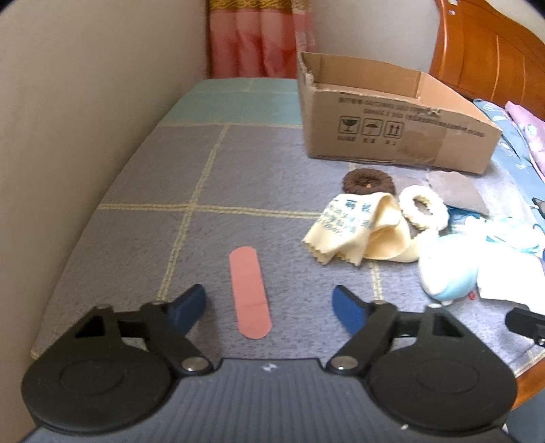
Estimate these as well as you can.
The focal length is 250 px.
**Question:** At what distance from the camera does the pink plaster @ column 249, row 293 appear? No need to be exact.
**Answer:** 16 centimeters

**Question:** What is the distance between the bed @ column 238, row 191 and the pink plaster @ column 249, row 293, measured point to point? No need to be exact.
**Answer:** 10 centimeters

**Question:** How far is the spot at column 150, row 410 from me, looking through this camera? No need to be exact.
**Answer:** 4 centimeters

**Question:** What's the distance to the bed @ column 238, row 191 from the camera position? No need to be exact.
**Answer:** 23 centimeters

